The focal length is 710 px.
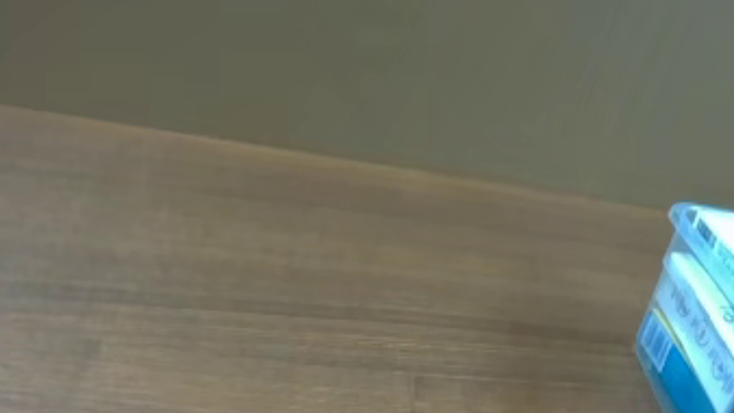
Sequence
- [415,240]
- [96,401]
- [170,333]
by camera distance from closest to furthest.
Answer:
[96,401] → [170,333] → [415,240]

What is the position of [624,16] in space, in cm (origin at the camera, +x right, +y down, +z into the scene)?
(21.1, -15.5, 56.8)

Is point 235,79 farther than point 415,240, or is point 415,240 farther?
point 235,79

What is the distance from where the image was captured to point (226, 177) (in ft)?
1.813

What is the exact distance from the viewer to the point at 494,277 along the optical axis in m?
0.492

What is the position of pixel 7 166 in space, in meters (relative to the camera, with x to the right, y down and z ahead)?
(-0.247, -0.027, 0.511)

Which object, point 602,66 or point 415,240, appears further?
point 602,66

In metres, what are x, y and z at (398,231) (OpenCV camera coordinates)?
(0.025, 0.019, 0.526)

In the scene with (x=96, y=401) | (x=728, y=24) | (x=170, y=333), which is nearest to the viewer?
(x=96, y=401)

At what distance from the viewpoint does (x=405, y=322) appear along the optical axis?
426 millimetres

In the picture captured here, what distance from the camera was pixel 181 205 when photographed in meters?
0.504

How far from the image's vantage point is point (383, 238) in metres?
0.512

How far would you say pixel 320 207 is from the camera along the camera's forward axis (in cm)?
53.6

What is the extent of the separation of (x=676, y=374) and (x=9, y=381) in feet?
1.108

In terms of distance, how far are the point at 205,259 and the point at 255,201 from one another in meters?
0.089

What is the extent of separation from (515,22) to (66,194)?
0.359 m

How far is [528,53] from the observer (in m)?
0.582

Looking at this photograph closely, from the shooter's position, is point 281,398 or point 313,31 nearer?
point 281,398

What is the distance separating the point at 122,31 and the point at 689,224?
1.446 feet

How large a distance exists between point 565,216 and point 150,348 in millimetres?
374

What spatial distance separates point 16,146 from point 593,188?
47.8cm

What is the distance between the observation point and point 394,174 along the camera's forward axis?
61.2cm

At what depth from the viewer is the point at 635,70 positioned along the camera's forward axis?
0.589 metres
